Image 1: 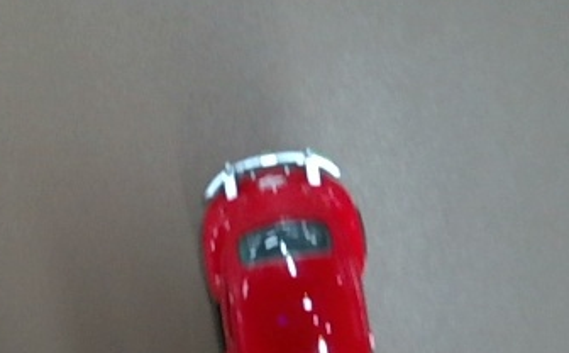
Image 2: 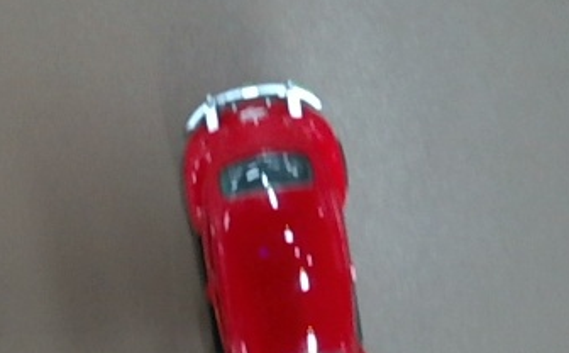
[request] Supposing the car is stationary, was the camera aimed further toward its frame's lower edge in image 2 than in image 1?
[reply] Yes
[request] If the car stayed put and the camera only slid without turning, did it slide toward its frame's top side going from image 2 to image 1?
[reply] Yes
